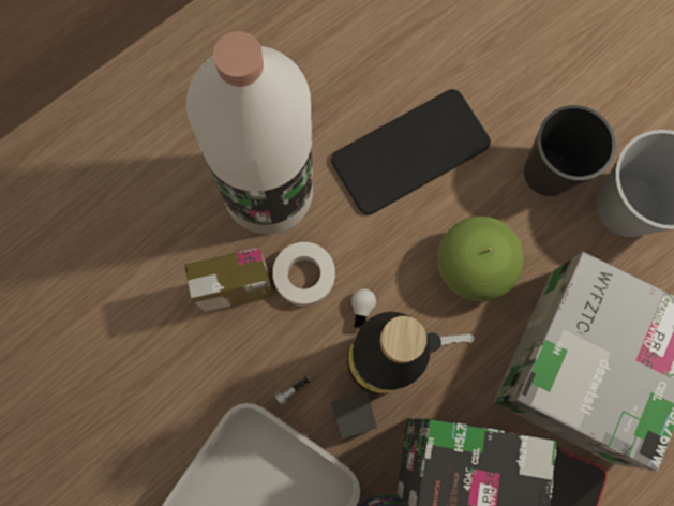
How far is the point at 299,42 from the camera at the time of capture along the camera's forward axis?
83.4 cm

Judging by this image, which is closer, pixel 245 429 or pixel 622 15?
pixel 245 429

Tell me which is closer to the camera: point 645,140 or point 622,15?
point 645,140

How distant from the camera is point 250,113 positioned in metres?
0.532

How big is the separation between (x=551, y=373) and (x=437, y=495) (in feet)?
0.491

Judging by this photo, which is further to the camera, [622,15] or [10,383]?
[622,15]

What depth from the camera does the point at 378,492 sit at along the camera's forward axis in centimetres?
74.8

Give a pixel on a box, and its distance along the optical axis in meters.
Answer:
(607, 362), 0.677 meters

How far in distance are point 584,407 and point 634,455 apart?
0.054 metres

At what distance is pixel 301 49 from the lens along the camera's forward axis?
0.832m

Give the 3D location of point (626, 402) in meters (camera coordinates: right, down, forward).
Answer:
(0.238, 0.123, 0.671)

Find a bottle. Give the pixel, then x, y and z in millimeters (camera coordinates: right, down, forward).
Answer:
(388, 353), at (34, 66, 543)

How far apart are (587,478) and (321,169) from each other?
0.382m

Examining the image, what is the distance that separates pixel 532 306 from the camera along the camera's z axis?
78.5 centimetres

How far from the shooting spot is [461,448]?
0.606m

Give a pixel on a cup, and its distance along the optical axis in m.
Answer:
(658, 185), 0.795 m

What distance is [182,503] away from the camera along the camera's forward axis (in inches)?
29.12

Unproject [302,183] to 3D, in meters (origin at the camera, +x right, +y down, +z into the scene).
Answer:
(-0.029, -0.059, 0.689)

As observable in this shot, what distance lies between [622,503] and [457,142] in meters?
0.372

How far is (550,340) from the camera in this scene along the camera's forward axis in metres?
0.679
